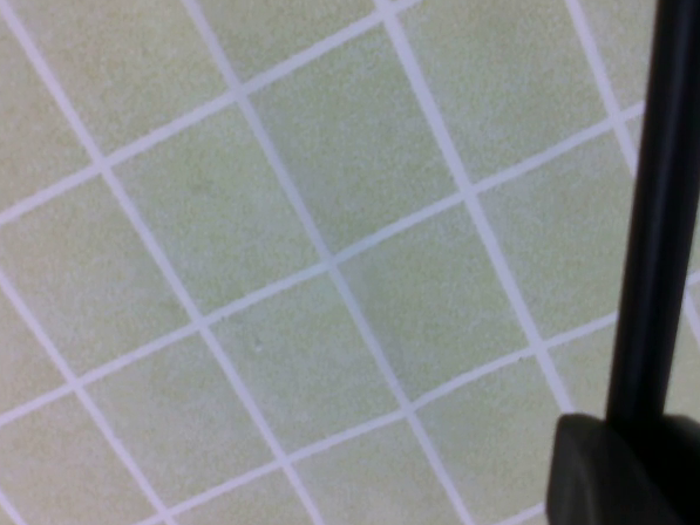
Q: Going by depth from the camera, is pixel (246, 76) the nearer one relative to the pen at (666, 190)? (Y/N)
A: N
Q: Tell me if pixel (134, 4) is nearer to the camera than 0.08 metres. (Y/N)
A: N
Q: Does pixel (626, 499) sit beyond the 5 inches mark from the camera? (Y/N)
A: N
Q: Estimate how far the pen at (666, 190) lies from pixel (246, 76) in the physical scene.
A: approx. 99 millimetres
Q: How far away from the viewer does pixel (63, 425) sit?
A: approx. 201 millimetres
